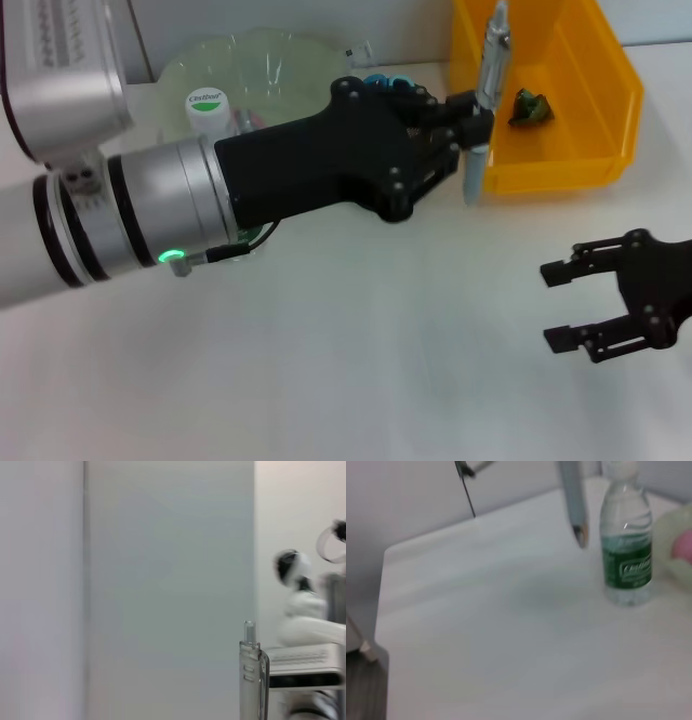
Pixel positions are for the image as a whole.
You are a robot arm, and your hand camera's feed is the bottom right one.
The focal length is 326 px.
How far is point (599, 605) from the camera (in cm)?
44.3
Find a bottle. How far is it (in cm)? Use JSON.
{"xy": [627, 553], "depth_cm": 38.0}
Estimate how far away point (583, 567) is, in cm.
53.1
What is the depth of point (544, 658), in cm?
38.3
